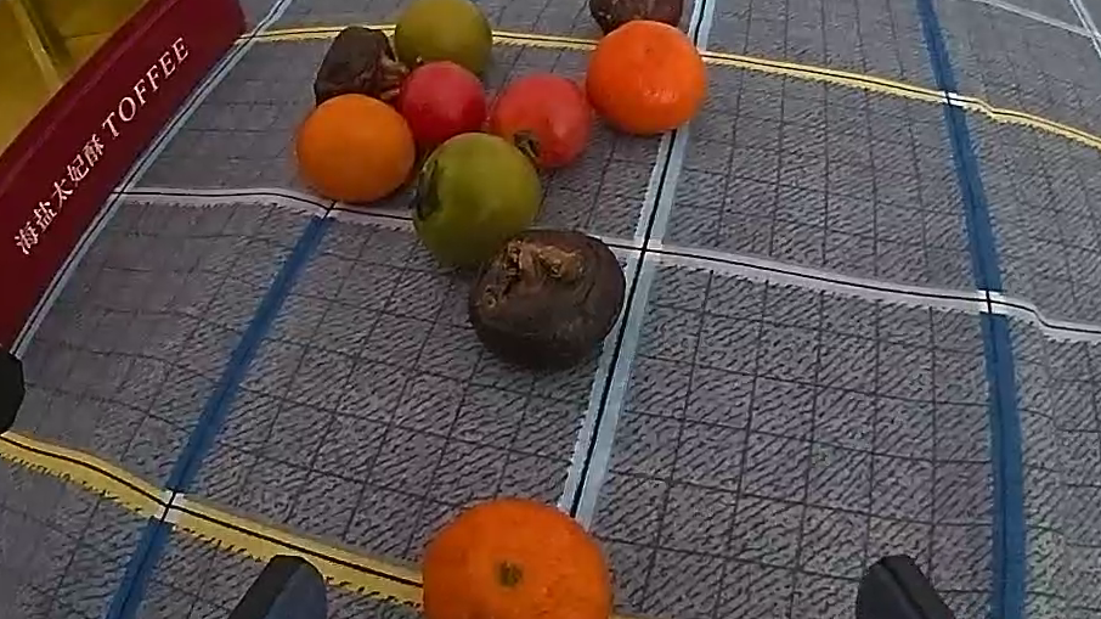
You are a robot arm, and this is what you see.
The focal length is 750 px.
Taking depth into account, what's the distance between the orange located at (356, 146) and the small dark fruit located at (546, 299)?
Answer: 85 millimetres.
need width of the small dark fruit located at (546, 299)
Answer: 36 millimetres.
